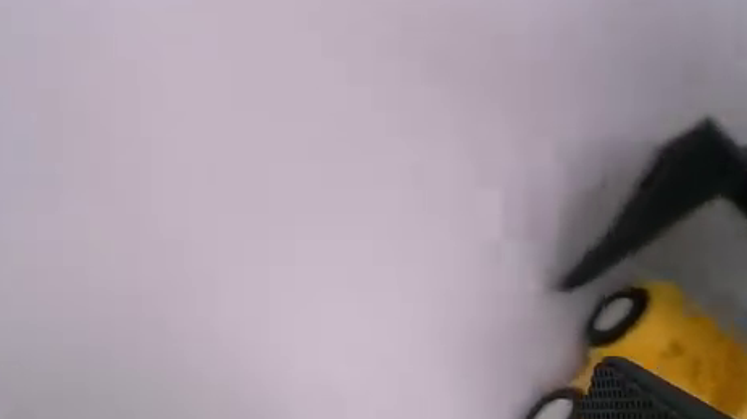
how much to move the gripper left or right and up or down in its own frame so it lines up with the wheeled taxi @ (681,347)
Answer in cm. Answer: 14.0 centimeters right, then 8.1 centimeters down
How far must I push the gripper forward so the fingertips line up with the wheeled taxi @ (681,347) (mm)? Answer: 100 millimeters
